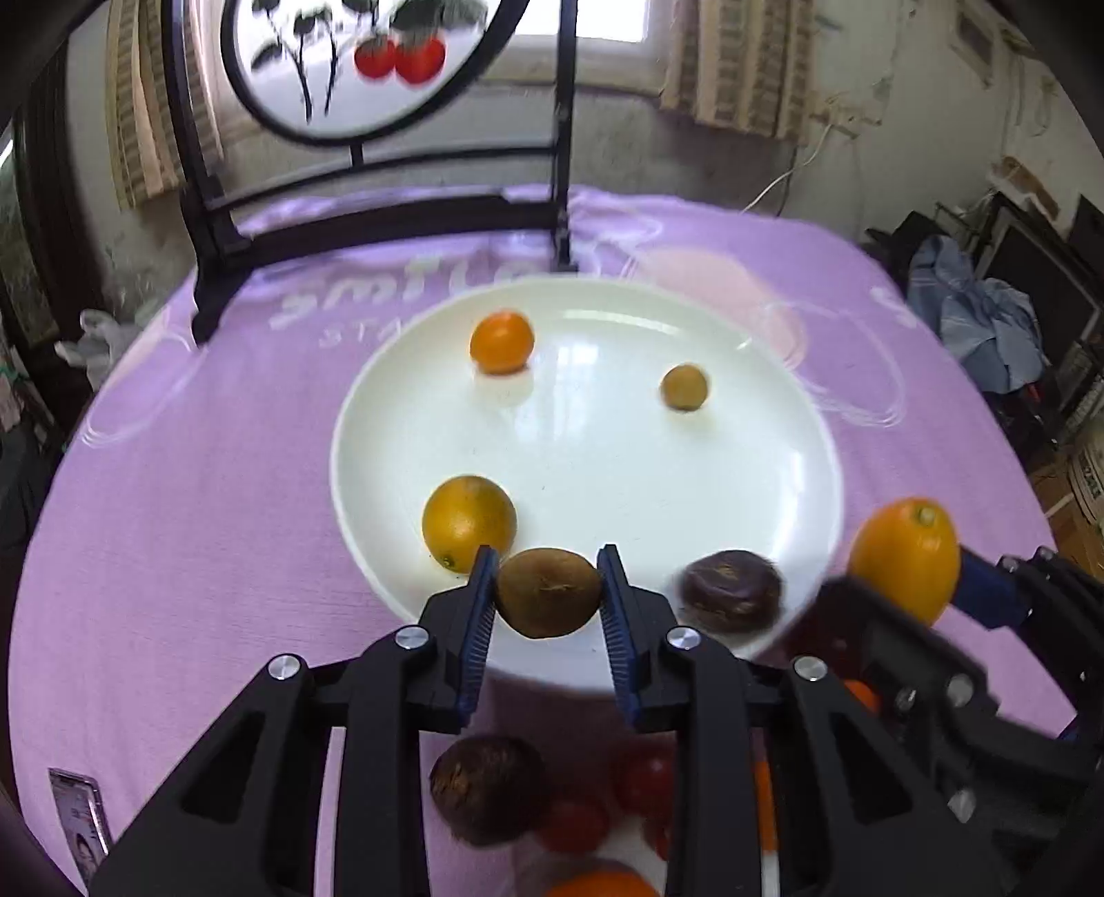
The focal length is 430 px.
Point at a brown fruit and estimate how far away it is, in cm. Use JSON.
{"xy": [487, 787], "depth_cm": 10.6}
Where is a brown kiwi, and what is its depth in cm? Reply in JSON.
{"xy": [549, 592], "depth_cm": 10.1}
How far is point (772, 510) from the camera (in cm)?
19.7
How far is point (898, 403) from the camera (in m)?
0.25
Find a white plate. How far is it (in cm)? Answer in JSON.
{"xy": [691, 332], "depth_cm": 26.3}
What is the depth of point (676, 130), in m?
0.72
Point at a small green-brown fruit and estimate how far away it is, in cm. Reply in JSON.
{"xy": [684, 388], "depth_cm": 22.8}
